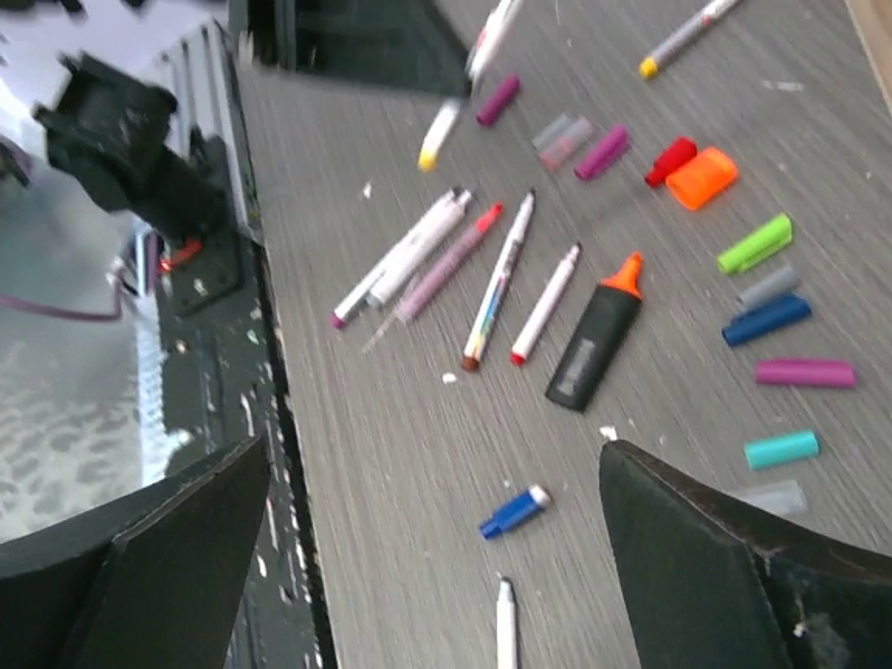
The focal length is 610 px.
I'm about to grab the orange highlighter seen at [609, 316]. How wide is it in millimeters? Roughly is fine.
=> 27 mm.
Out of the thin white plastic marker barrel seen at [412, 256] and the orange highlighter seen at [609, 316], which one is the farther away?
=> The thin white plastic marker barrel.
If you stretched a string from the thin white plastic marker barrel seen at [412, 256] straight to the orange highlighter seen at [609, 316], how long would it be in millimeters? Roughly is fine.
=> 152 mm.
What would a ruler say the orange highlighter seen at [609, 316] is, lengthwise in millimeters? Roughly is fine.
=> 101 mm.
